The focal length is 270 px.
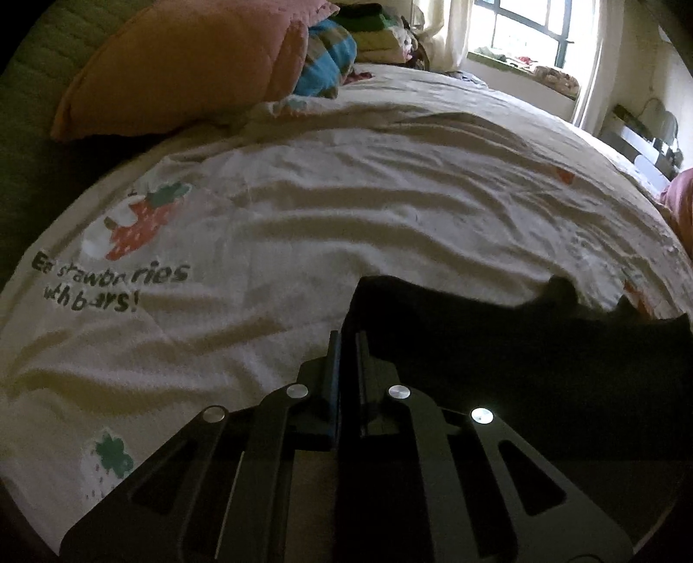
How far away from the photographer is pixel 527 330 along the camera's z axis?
139 mm

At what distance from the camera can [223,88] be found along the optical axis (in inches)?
11.08

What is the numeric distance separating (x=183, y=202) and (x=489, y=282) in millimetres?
290

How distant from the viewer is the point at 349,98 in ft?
1.680

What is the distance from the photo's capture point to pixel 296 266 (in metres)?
0.181

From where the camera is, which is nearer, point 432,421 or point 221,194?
point 432,421

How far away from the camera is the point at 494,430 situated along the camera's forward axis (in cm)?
5.6

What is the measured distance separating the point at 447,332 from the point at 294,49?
0.424 meters

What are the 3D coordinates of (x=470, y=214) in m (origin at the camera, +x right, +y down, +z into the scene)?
(0.119, -0.059, 0.232)

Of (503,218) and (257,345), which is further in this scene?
(503,218)

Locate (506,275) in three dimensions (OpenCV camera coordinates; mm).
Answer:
(126, -1, 183)

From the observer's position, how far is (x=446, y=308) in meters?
0.144

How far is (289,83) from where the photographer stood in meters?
0.311

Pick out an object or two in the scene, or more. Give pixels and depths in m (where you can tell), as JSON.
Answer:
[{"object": "wrinkled white bedsheet", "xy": [346, 208], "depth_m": 0.223}, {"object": "blue striped blanket", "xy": [328, 56], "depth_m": 0.400}, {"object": "small black garment", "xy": [497, 346], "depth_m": 0.132}, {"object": "orange-pink pillow", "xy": [186, 65]}]

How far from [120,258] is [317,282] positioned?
0.636 feet

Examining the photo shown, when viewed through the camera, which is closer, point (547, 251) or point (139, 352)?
point (139, 352)

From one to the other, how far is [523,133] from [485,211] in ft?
1.659

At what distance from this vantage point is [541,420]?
0.099 meters
